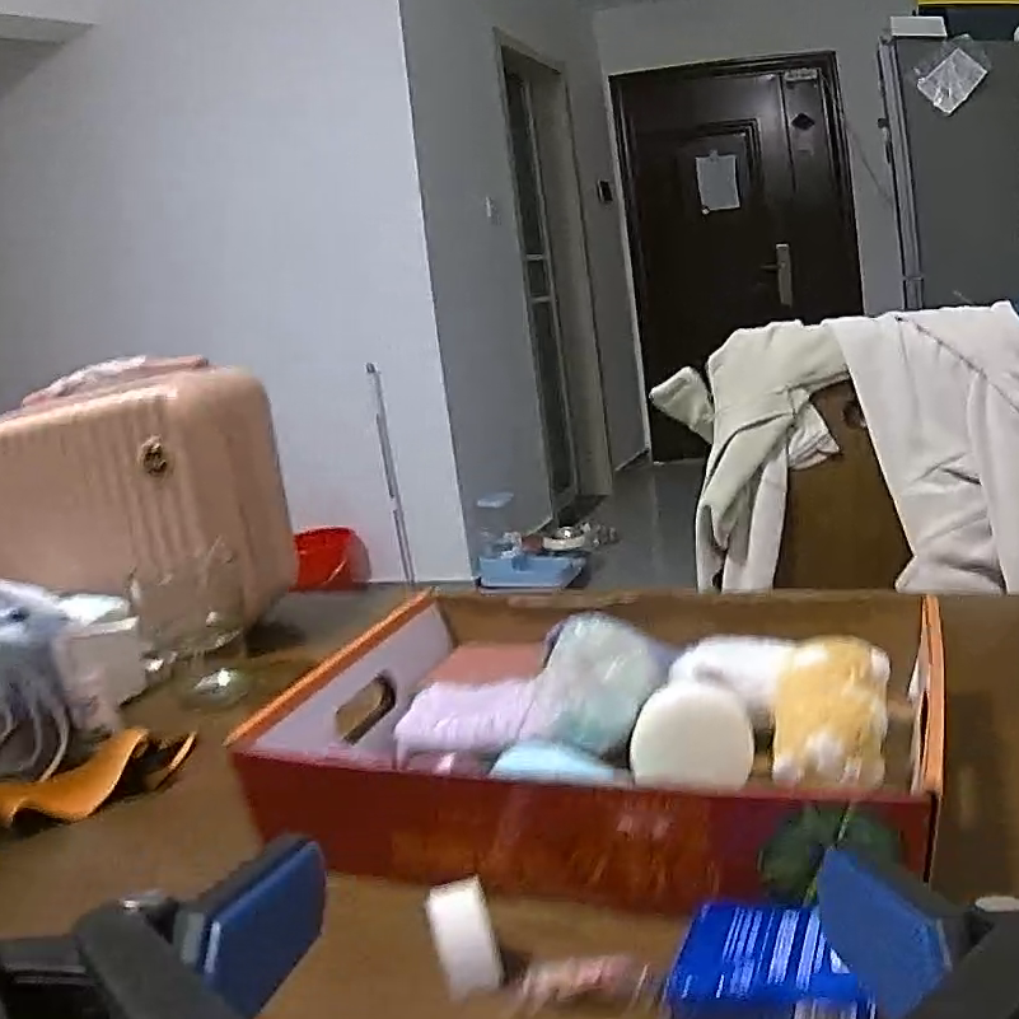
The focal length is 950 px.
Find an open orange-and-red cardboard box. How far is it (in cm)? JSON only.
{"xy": [573, 832], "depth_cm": 39.0}
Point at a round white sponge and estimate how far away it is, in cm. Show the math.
Pixel: (690, 734)
Edges: (633, 731), (755, 736)
Size in pixels = √((755 − 633)² + (736 − 731)²) = 122 px
Physical size ≈ 6.0 cm
Depth = focal length × physical size / size in pixels = 950 × 6.0 / 122 = 46.7 cm
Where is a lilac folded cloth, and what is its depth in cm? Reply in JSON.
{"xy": [463, 715], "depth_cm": 51.9}
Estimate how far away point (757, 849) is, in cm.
36.4
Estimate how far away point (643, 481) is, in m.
4.768
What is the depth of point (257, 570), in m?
0.802
